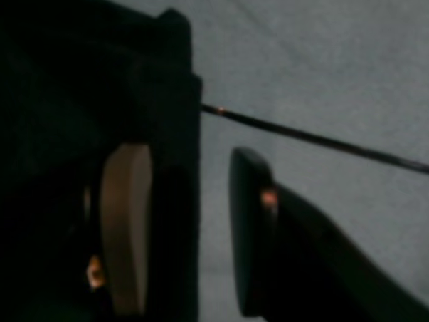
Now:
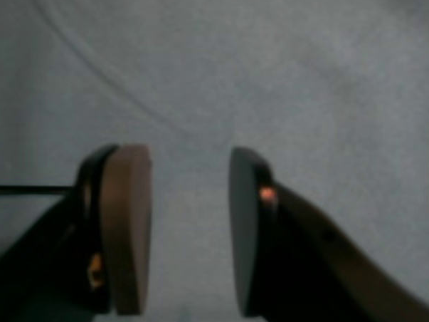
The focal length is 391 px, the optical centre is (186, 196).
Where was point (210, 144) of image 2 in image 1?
[323, 71]
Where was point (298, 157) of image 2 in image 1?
[424, 101]
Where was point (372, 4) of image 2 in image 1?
out of view
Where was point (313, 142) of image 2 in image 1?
out of view
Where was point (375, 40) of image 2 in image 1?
out of view
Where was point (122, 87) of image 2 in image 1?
out of view
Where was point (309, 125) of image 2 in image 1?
out of view
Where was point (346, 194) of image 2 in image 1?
out of view
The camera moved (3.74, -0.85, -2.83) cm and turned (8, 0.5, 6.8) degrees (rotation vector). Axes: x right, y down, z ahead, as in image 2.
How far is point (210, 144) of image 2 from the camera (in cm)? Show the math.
Same point in image 1: (323, 71)
Lens distortion: small
Corrected for the turn = (323, 71) rotated by (-8, -0.5, -6.8) degrees = (302, 115)
Parallax in x = 302 - 210 = 92 px
Pixels from centre = 302 - 186 = 116 px
Depth = (focal length * move right - pixels from centre * move ahead) / parallax = (391 * 3.74 - 116 * (-2.83)) / 92 = (1462.34 - (-328.28)) / 92 = 1790.62 / 92 = 19.5 cm
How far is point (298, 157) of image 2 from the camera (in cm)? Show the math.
Same point in image 1: (424, 101)
Lens distortion: small
Corrected for the turn = (424, 101) rotated by (-8, -0.5, -6.8) degrees = (403, 131)
Parallax in x = 403 - 298 = 105 px
Pixels from centre = 403 - 186 = 217 px
Depth = (focal length * move right - pixels from centre * move ahead) / parallax = (391 * 3.74 - 217 * (-2.83)) / 105 = (1462.34 - (-614.11)) / 105 = 2076.45 / 105 = 19.8 cm
